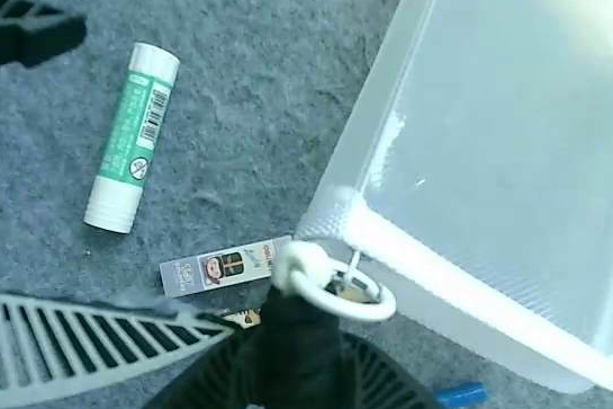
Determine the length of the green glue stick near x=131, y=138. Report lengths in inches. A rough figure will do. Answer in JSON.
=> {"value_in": 3}
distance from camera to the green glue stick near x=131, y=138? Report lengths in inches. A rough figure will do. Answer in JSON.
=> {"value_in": 9}
